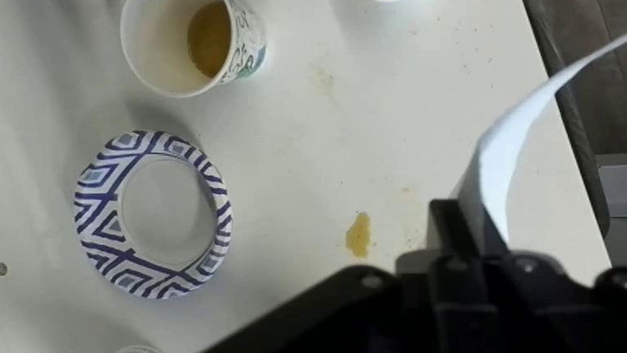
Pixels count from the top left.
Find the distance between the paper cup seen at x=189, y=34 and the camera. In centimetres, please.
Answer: 50.6 centimetres
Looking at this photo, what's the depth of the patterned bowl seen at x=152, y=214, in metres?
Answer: 0.569 metres
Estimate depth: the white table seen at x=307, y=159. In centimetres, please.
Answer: 52.9 centimetres
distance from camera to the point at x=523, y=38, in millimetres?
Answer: 468 millimetres
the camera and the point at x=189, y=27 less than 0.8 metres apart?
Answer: yes
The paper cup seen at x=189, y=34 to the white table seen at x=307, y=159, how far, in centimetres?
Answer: 14.3 centimetres
